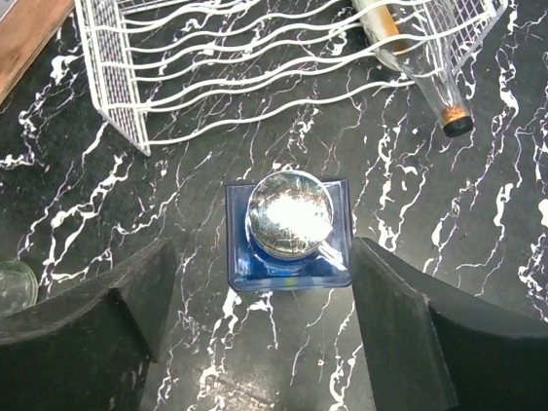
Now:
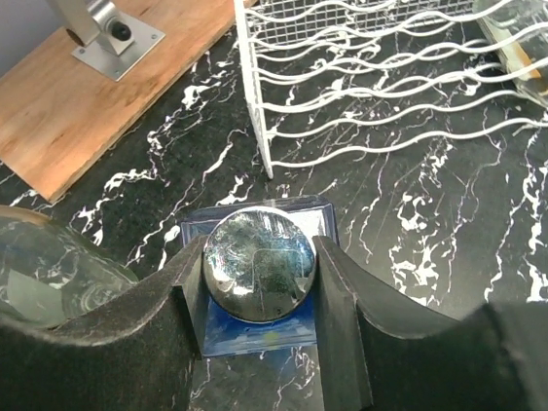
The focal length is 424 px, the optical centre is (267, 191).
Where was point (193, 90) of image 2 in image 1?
[60, 61]
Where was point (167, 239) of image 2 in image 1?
[54, 225]
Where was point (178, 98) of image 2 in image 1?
[46, 72]
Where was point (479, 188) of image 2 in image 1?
[340, 151]
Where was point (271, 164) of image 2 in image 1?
[146, 142]
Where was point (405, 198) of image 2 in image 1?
[275, 166]
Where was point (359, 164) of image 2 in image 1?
[232, 134]
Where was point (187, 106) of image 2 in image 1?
[57, 80]
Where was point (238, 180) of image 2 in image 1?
[118, 159]
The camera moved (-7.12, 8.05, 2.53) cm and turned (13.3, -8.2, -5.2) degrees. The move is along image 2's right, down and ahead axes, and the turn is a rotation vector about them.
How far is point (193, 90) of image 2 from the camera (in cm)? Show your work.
In image 1: (60, 61)
Lens distortion: small
Corrected for the turn = (60, 61) rotated by (-13.3, 8.2, 5.2) degrees = (145, 154)
Shift in y = 154 - 90 = 64 px
Pixels from centre = 154 - 191 = -37 px
Depth = (focal length * move down - pixels from centre * move ahead) / shift = (424 * 8.05 - (-37) * 2.53) / 64 = (3413.2 - (-93.61)) / 64 = 3506.81 / 64 = 54.8 cm
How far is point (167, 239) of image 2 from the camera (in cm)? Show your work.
In image 1: (54, 225)
Lens distortion: small
Corrected for the turn = (54, 225) rotated by (-13.3, 8.2, 5.2) degrees = (112, 306)
Shift in y = 306 - 239 = 67 px
Pixels from centre = 306 - 191 = 115 px
Depth = (focal length * move down - pixels from centre * move ahead) / shift = (424 * 8.05 - 115 * 2.53) / 67 = (3413.2 - 290.95) / 67 = 3122.25 / 67 = 46.6 cm
